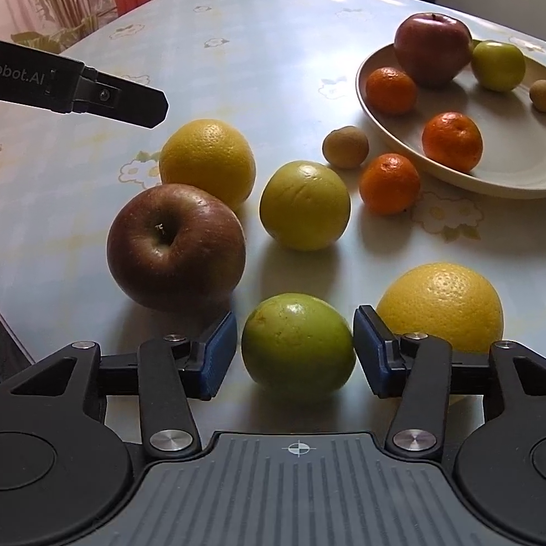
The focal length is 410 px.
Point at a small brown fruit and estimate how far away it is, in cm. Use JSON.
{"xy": [345, 147], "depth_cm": 25.6}
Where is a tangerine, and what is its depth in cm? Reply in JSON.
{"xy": [389, 184], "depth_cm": 22.3}
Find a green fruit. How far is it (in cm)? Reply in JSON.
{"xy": [298, 348], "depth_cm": 12.9}
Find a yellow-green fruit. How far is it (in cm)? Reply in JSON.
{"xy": [305, 206], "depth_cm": 20.2}
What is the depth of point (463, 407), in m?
0.16
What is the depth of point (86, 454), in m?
0.05
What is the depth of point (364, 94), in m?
0.29
